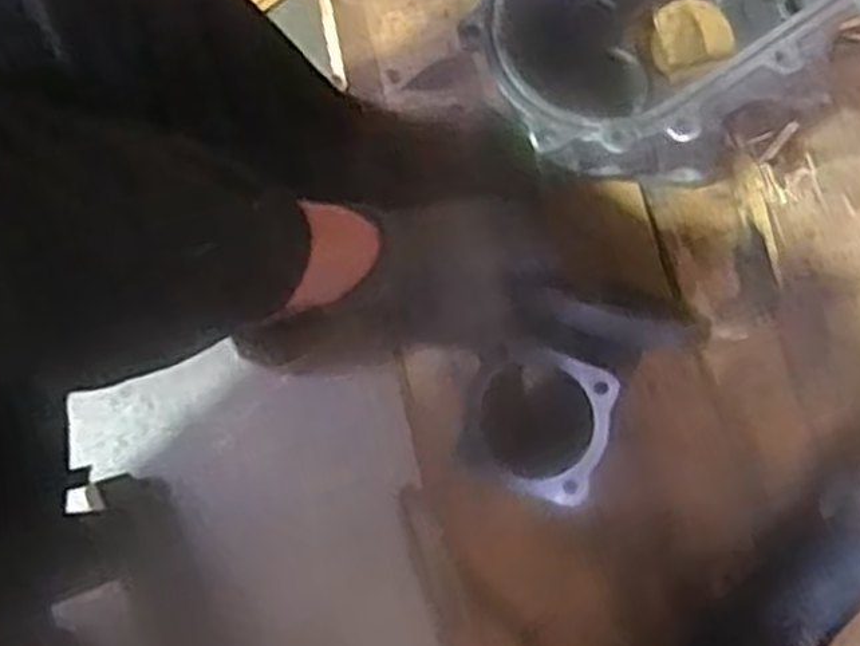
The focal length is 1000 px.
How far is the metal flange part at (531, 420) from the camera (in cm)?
54.1
